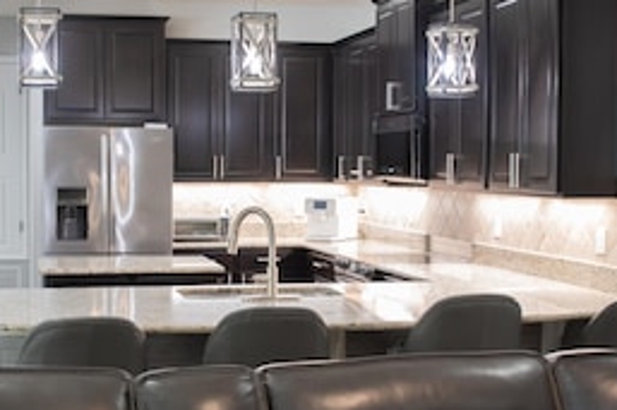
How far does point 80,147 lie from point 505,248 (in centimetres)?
304

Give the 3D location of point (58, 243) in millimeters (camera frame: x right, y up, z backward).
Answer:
(-1775, -272, -6733)

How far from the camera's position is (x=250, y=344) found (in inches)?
130

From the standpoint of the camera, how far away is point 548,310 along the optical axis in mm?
4092

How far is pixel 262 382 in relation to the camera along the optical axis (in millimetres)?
2094

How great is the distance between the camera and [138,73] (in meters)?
7.20

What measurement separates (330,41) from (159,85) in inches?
60.6

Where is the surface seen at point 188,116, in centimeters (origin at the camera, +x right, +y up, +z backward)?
(-94, 69, -744)

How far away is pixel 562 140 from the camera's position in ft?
14.8

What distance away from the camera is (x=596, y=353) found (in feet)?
7.90

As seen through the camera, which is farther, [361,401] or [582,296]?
[582,296]

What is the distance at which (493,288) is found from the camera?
15.7 ft

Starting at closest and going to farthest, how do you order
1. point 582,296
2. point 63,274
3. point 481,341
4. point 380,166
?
point 481,341
point 582,296
point 63,274
point 380,166

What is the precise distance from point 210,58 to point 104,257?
1.97 meters

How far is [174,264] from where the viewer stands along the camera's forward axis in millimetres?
5579

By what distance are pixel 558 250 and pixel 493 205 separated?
30.3 inches

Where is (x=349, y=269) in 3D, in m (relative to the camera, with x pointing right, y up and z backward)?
(0.26, -0.43, -6.41)

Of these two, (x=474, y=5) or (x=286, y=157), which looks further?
(x=286, y=157)

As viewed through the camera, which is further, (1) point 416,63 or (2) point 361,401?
(1) point 416,63

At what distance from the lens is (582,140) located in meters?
4.53

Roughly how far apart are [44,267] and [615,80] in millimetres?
3268

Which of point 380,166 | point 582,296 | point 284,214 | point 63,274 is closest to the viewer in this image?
point 582,296

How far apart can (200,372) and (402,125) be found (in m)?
4.07
